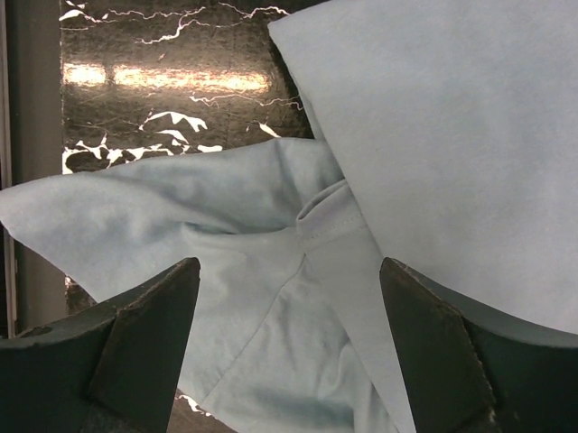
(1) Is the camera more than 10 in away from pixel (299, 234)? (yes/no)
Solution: No.
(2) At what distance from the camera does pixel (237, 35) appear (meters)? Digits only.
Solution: 0.212
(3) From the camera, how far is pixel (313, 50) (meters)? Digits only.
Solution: 0.187
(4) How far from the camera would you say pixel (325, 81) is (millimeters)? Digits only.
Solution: 184
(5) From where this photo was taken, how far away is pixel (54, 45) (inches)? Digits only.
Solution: 8.0
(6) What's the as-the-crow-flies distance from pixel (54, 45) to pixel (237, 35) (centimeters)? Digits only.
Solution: 10.6
